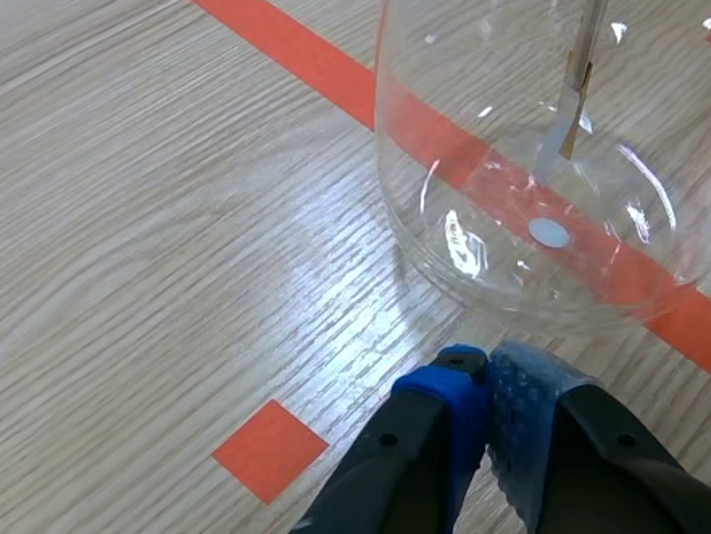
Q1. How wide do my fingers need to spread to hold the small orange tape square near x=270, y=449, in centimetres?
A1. Close to 1.9 centimetres.

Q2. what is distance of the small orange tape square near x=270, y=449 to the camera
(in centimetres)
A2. Roughly 15.2 centimetres.

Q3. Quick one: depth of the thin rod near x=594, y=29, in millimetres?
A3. Approximately 130 millimetres.

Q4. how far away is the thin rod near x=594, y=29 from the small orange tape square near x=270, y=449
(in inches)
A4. Somewhere around 4.6 inches.

